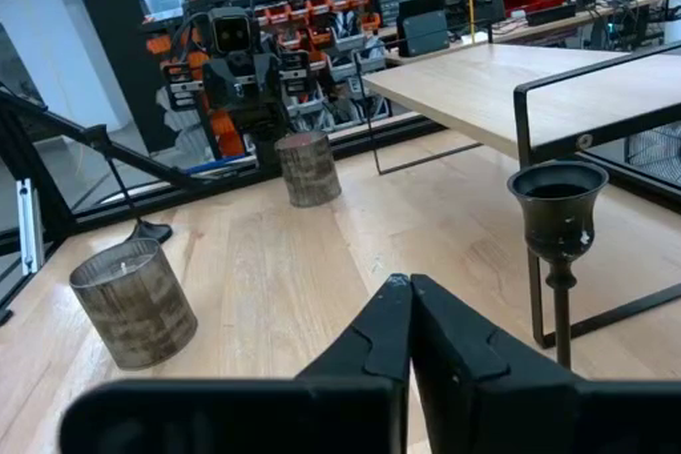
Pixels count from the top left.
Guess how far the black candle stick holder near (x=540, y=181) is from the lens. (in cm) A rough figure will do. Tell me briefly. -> About 15 centimeters.
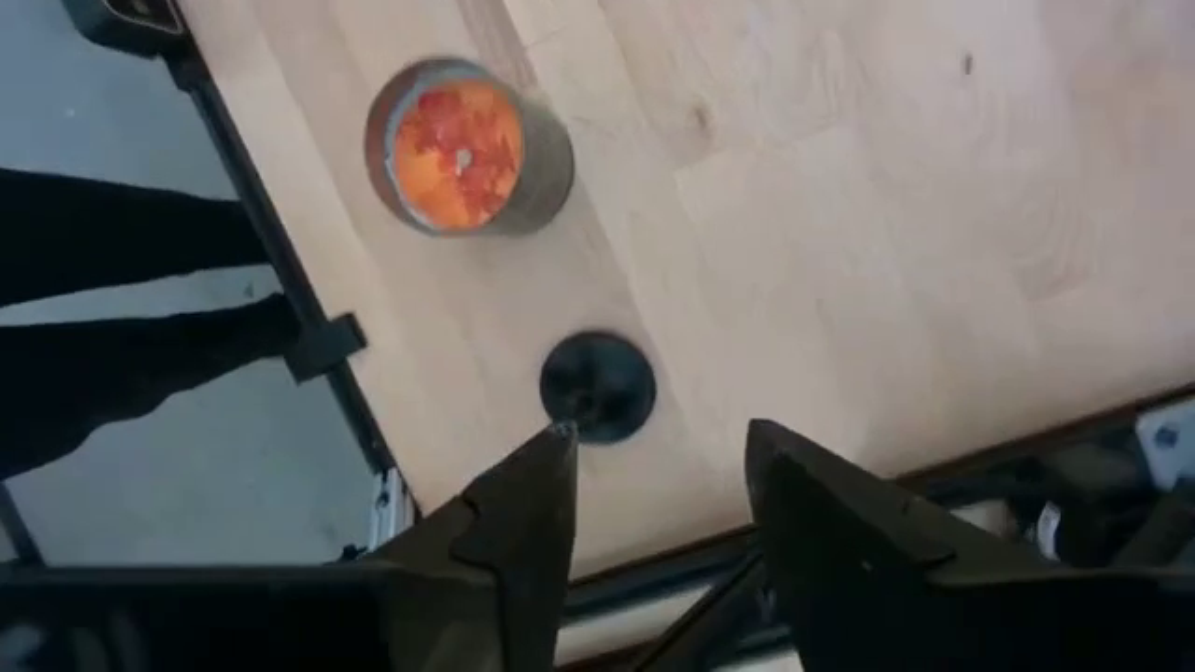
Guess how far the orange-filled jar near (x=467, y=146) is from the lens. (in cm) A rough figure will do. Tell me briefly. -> About 27 centimeters.
